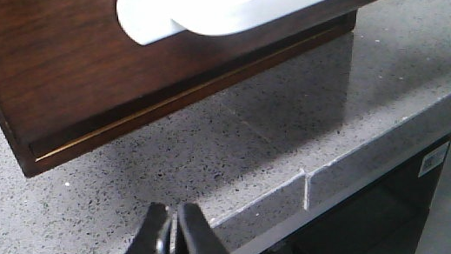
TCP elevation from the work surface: 132 millimetres
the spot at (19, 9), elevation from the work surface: 171 millimetres
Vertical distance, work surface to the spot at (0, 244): 0 millimetres
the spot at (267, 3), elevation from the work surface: 155 millimetres
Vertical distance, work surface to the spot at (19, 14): 170 millimetres
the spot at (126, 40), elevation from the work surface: 144 millimetres
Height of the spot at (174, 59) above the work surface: 126 millimetres
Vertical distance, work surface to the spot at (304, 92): 0 millimetres
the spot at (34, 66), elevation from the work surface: 148 millimetres
